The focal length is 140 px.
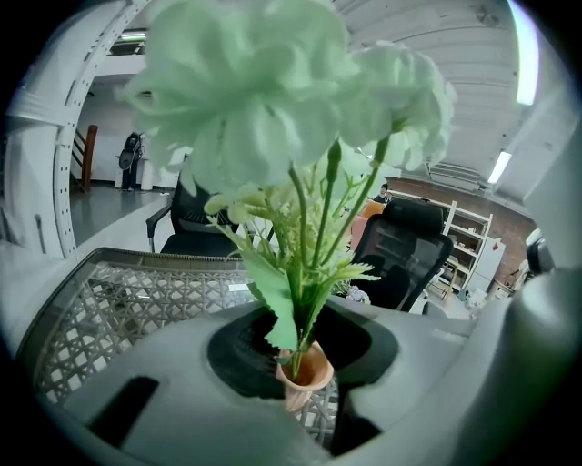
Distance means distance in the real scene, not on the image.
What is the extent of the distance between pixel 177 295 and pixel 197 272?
0.092 metres

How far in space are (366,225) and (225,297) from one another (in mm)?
895

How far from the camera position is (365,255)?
76.9 centimetres

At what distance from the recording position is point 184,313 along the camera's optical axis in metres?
0.201

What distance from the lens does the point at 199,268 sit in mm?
332

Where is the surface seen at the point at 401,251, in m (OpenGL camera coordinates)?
(0.584, -0.112, -0.640)

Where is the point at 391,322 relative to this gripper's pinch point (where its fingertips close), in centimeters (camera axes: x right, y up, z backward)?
(4.1, 0.7, 5.7)

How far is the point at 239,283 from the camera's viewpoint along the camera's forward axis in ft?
1.119

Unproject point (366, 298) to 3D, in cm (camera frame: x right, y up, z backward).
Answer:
(37.3, -35.6, -63.2)

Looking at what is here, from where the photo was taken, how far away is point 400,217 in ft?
2.322

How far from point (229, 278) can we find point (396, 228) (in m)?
0.885

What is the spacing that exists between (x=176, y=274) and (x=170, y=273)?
17 millimetres

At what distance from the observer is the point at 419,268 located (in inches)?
21.26

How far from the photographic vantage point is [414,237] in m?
0.623

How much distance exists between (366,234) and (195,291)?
910 millimetres

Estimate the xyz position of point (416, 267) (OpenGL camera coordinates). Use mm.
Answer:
(619, -182, -551)

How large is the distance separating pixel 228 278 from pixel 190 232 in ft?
2.656

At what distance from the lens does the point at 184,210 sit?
2.566ft

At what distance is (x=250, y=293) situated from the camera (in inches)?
12.58
